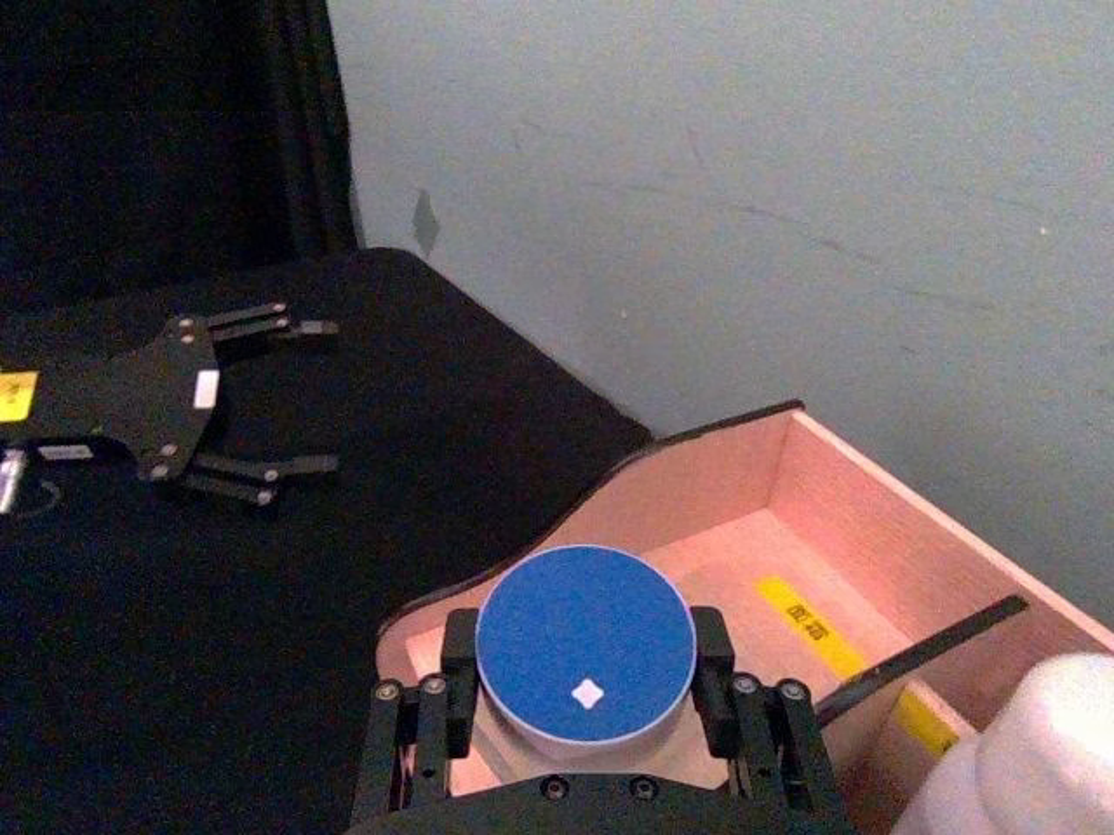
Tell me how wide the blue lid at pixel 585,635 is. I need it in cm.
4.6 centimeters, roughly.
